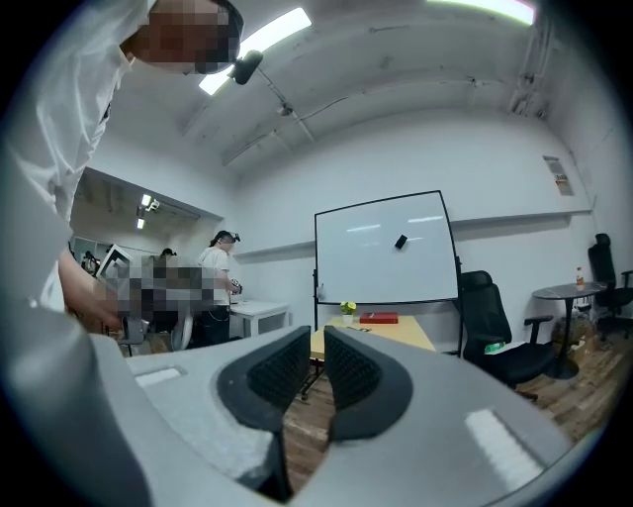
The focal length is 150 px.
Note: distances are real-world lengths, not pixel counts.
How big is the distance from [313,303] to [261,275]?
950mm

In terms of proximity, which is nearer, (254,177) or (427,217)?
(427,217)

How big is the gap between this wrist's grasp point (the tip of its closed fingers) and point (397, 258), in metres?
1.22

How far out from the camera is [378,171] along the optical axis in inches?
57.87

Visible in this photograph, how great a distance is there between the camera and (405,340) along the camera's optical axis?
1.916 ft

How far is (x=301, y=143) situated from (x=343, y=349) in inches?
106.16

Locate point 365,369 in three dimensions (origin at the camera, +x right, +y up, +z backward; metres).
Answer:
(0.026, -0.061, -0.066)

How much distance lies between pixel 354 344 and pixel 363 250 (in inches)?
49.07

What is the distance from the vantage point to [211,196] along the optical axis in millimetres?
2204

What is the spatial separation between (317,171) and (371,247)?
127.4 centimetres

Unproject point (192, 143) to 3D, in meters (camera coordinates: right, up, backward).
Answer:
(-2.114, 1.901, -1.778)

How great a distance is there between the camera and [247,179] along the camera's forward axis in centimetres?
260.0

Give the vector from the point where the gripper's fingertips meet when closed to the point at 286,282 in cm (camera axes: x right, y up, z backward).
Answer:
(-38.5, -33.2, -185.3)

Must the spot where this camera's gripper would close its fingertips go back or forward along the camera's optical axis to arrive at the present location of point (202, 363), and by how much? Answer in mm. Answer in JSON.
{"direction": "back", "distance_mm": 59}

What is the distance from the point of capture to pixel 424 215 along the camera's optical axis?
41.78 inches

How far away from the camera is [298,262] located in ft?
6.30

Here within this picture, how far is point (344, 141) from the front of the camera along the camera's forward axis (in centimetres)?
172.9

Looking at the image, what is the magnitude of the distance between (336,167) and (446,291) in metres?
1.74

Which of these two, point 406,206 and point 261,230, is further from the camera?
point 261,230

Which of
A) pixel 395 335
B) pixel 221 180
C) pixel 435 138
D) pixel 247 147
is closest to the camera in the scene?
pixel 395 335

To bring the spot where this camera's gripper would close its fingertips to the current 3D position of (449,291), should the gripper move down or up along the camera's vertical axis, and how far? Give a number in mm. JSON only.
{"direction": "down", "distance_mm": 234}

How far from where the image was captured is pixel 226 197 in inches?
97.52

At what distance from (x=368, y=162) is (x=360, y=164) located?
95 mm

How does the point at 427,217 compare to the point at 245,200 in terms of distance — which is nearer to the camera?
the point at 427,217

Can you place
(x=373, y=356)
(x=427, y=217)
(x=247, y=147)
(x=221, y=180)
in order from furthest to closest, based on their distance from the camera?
(x=221, y=180), (x=247, y=147), (x=427, y=217), (x=373, y=356)

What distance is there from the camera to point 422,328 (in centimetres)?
115.4

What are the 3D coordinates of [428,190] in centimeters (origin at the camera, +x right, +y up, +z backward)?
(110.9, 62.1, -120.4)
